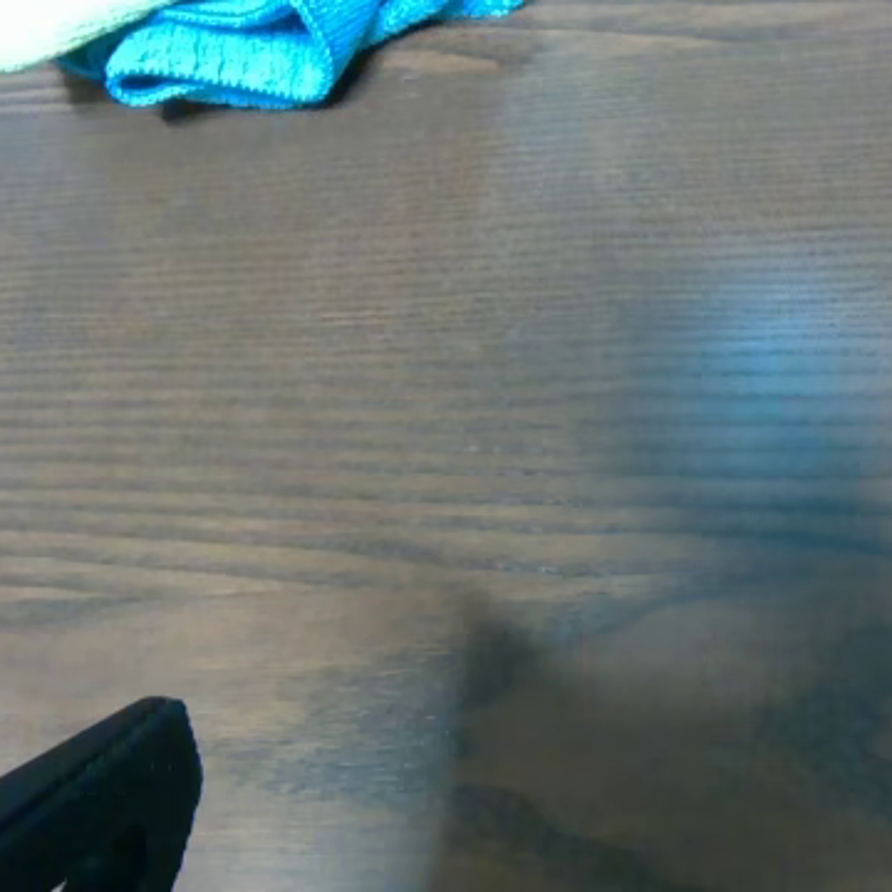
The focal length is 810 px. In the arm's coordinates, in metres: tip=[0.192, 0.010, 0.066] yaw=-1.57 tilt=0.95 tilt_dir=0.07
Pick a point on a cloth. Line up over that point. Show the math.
Cloth: pixel (253, 53)
Going straight down, the gripper lands at: (582, 794)
Error right in the picture ≈ -0.101 m
Error up in the picture ≈ 0.216 m
Picture right, in the arm's axes = (cos(yaw), sin(yaw)) = (cos(-1.57), sin(-1.57)) = (0.001, -1.000)
Picture up, in the arm's axes = (-sin(yaw), cos(yaw)) = (1.000, 0.001)
Move = error right · picture right + error up · picture up = -0.101 · (0.001, -1.000) + 0.216 · (1.000, 0.001) = (0.216, 0.101) m
Target = tip + move = (0.192, 0.010) + (0.216, 0.101) = (0.408, 0.111) m
Length of the move = √(0.216² + 0.101²) = 0.238 m
Lined up before the move (within 0.02 m)? 0.238 ≥ 0.02, so no
